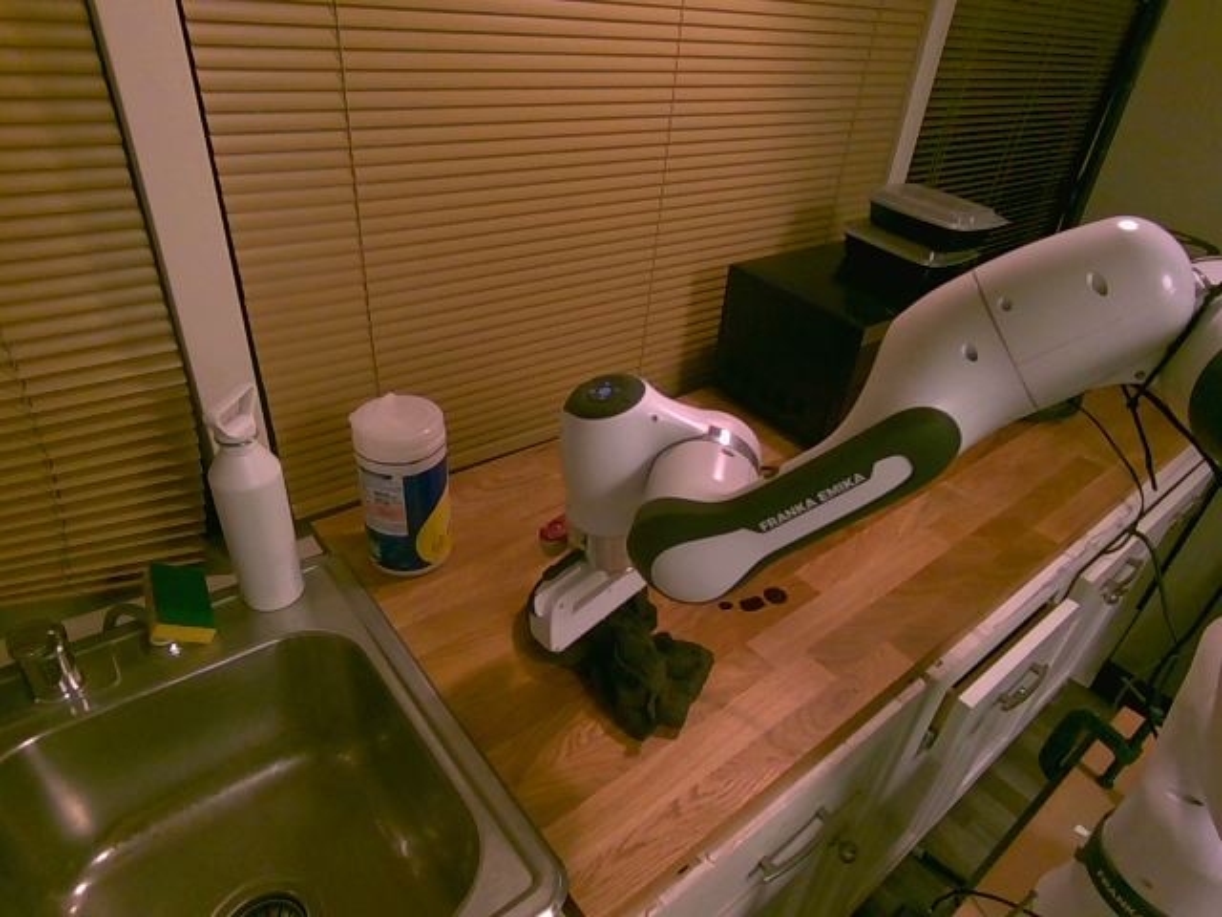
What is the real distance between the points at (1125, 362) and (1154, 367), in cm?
3.0
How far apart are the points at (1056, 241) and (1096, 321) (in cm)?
6.2
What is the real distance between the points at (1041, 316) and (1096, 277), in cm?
3.7
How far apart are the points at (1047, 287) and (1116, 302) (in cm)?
3.9
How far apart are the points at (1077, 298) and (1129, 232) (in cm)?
5.0
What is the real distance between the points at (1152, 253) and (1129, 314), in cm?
3.8
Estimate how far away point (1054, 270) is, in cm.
48.5
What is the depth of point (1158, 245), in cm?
46.4
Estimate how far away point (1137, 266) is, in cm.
46.3
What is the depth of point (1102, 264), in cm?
47.1
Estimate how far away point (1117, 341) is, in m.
0.478
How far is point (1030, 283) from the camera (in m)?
0.491
